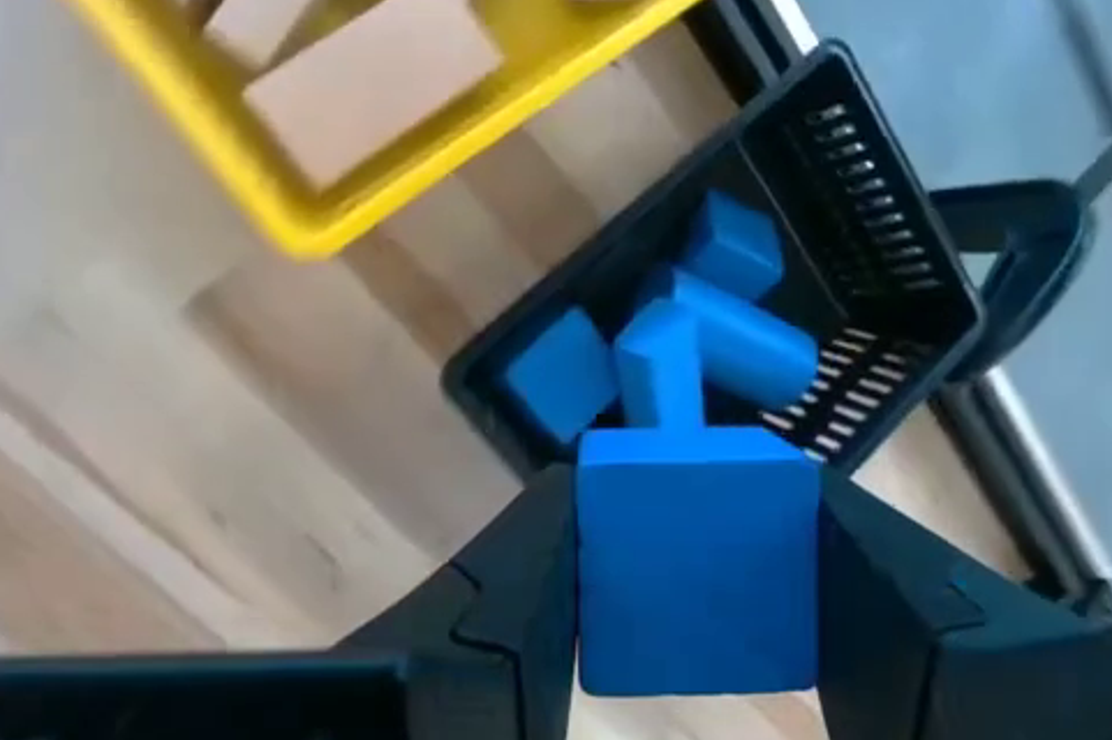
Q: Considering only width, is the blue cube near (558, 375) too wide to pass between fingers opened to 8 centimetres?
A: no
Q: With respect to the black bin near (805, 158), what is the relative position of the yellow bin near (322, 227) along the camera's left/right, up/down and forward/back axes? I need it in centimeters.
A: 13.4 centimetres left, then 4.1 centimetres down, then 8.8 centimetres back
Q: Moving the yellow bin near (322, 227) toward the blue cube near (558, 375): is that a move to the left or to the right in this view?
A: right
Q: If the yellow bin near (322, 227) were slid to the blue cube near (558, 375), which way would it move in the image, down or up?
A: down
